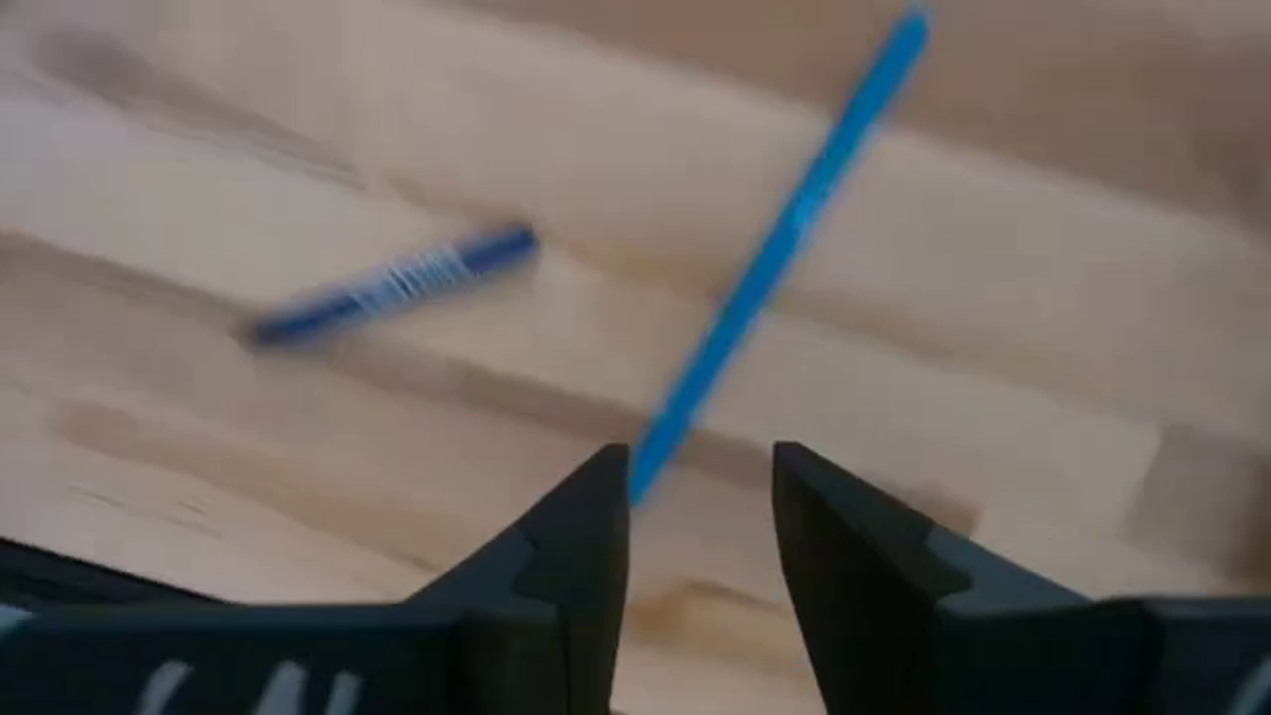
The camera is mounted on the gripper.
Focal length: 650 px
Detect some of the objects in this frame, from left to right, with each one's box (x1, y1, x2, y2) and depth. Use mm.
blue stick: [246, 226, 538, 348], 178 mm
blue stick: [628, 10, 927, 506], 161 mm

